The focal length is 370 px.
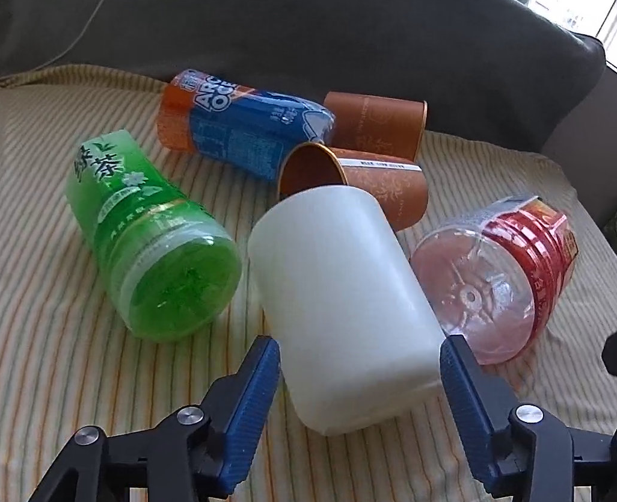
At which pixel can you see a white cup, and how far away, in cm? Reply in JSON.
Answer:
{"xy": [346, 312], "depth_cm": 13.0}

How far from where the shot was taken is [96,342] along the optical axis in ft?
0.543

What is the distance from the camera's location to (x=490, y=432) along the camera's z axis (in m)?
0.067

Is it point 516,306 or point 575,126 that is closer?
point 516,306

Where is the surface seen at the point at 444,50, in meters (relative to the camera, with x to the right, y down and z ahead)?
(0.153, -0.239, 0.370)

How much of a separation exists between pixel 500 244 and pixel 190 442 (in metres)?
0.147

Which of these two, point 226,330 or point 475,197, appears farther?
point 475,197

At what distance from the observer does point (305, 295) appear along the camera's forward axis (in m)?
0.139

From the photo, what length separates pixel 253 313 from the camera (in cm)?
19.9

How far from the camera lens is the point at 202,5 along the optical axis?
1.061 feet

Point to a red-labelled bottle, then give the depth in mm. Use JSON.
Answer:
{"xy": [496, 269], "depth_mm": 158}

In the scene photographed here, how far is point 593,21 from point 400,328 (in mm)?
1572

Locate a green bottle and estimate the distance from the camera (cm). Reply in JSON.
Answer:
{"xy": [153, 233], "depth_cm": 14.2}

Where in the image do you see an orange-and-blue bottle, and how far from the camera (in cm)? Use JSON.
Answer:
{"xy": [243, 128], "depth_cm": 23.7}

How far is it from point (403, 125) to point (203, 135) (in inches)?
5.97

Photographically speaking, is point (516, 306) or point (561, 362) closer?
point (516, 306)

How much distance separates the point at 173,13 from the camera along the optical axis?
32.5 centimetres

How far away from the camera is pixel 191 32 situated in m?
0.344

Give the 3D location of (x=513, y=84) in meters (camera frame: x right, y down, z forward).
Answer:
(0.261, -0.221, 0.395)

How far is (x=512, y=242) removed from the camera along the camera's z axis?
152mm

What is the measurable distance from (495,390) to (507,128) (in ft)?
1.568
